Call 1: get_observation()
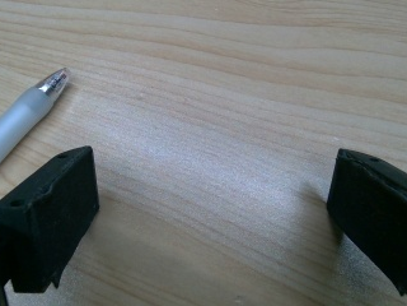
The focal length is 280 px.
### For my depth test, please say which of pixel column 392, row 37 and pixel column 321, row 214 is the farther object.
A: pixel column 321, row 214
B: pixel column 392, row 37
B

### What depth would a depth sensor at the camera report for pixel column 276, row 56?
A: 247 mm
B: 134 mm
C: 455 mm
B

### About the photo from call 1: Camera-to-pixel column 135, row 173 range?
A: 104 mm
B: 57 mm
A

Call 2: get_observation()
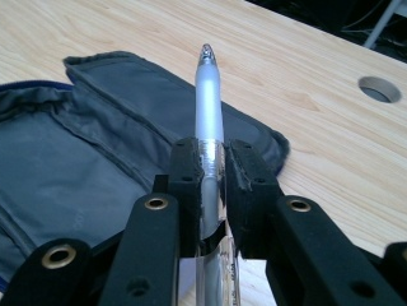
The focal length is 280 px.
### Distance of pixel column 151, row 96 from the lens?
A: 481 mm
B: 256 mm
B

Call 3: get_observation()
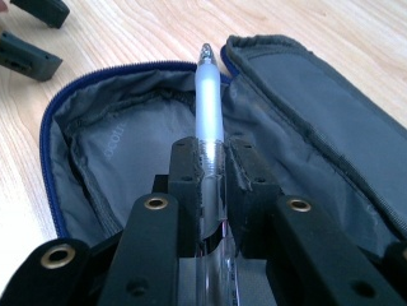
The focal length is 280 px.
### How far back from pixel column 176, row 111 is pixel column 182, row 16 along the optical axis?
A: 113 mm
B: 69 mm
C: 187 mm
B

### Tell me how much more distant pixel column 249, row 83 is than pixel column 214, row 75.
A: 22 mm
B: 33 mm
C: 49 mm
C

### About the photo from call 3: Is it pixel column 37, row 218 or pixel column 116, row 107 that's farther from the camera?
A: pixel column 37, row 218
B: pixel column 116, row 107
B

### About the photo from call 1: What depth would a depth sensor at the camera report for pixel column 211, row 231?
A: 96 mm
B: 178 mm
A

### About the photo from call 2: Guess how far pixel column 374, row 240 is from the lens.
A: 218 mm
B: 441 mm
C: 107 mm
A

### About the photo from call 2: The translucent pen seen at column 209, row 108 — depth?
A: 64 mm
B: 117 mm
B

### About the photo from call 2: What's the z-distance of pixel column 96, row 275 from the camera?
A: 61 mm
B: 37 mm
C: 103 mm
A

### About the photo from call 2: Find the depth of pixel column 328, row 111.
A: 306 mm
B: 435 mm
A

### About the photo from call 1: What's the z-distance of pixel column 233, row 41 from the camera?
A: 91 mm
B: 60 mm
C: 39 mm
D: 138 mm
D

